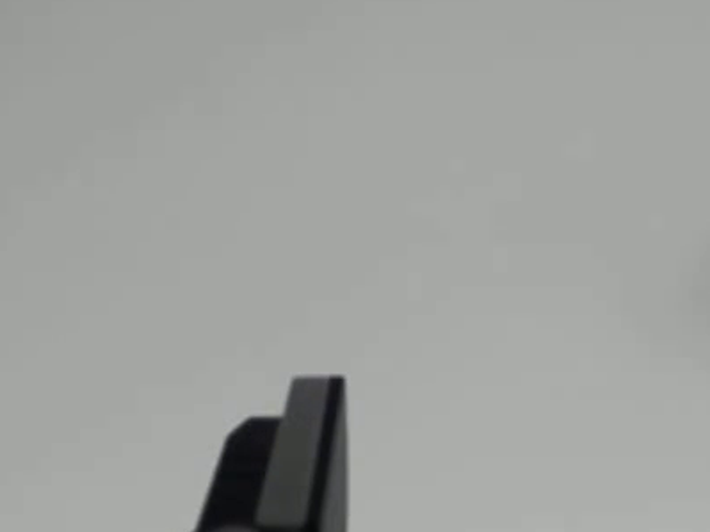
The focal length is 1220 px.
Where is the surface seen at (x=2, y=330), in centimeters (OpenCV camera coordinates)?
(-15.1, 2.8, 53.7)

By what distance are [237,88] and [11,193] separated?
0.12 m

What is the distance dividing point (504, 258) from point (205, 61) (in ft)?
0.56

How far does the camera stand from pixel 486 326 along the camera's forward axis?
0.44 metres

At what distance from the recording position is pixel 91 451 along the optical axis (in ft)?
1.63

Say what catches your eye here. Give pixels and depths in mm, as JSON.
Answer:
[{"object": "grey cabinet door", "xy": [166, 77], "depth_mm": 538}]

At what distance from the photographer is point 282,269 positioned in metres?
0.48

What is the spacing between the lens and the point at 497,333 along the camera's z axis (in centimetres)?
43.4

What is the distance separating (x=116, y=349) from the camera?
50.6cm

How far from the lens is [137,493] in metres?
0.48

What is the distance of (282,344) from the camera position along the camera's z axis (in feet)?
1.54

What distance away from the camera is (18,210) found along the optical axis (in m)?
0.55

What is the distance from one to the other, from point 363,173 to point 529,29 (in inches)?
3.32

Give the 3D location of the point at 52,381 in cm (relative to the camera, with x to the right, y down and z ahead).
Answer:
(-12.5, 4.8, 51.7)

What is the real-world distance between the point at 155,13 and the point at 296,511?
45.6 centimetres
